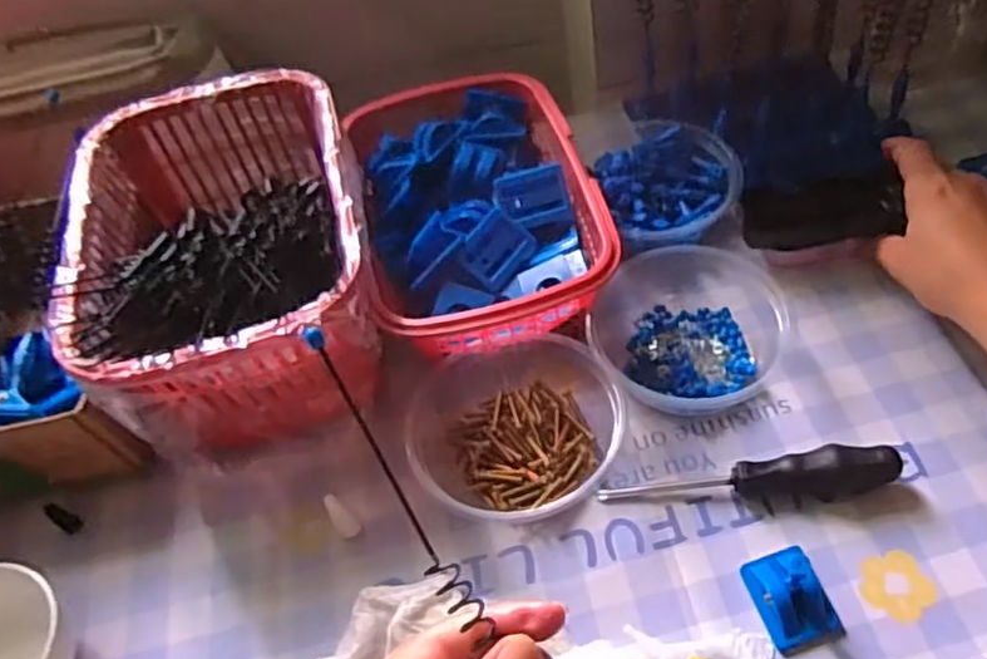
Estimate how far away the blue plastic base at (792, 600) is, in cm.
37.3
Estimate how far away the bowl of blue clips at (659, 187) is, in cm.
52.1
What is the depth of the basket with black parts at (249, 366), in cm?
46.5
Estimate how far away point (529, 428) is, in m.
0.406
